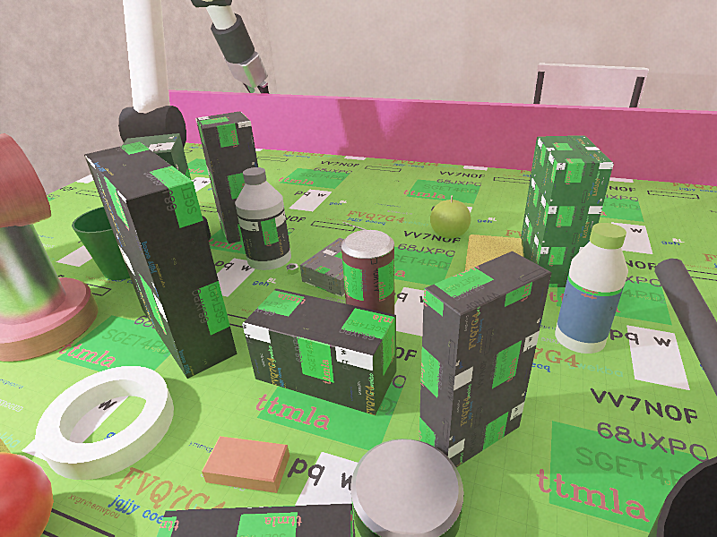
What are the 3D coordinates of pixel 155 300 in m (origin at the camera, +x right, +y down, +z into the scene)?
(-0.204, 0.032, 0.473)

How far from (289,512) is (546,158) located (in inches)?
18.60

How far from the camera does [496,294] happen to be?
1.052 ft

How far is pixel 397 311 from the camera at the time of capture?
585 millimetres

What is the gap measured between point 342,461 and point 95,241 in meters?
0.452

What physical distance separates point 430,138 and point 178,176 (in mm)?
663

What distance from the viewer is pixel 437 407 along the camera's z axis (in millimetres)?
371

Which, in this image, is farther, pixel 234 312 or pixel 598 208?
pixel 234 312

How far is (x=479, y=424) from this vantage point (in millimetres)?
388

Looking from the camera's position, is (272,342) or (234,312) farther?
(234,312)

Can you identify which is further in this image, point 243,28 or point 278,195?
point 243,28

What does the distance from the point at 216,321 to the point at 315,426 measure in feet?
0.501

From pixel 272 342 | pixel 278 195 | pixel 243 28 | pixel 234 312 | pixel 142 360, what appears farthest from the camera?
pixel 243 28

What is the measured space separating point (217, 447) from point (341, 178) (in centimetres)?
65.3

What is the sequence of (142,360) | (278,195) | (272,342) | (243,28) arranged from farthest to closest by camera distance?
(243,28) → (278,195) → (142,360) → (272,342)

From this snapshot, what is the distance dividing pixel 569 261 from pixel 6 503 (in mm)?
597

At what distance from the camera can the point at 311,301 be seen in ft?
1.581

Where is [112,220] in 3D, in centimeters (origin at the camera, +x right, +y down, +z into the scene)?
(-26.9, -5.2, 51.4)

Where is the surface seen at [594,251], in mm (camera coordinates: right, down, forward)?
(231, -16, 460)

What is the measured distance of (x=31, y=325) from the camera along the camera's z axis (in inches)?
21.29

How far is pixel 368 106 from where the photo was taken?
0.993 metres

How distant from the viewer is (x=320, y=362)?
1.451ft

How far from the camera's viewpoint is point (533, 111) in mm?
886
